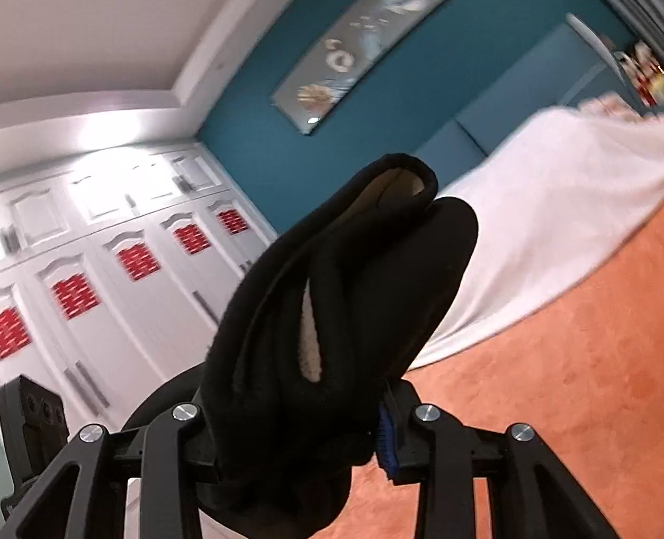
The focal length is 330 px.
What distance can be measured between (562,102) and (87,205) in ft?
8.056

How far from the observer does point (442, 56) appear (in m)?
1.446

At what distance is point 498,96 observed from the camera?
4.346 feet

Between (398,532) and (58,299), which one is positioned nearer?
(398,532)

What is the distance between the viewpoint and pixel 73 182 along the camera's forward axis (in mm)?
1350

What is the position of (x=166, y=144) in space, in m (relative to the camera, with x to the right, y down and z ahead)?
(-1.197, -0.916, 2.046)

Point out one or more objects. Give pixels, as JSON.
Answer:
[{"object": "orange blanket", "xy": [600, 371]}]

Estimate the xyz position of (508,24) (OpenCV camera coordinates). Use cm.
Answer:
(99.2, -131.2, 120.3)

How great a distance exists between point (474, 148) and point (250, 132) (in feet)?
4.930

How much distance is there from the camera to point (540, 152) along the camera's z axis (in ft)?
2.617

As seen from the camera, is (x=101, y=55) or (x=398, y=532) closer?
(x=398, y=532)

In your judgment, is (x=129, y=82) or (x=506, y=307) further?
(x=129, y=82)

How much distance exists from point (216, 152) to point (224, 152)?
0.275 ft

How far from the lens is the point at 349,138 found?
1.862 m

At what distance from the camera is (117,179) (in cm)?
159.6

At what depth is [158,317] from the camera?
1396 millimetres

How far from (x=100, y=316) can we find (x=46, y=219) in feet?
1.953

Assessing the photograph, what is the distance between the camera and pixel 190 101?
1918mm
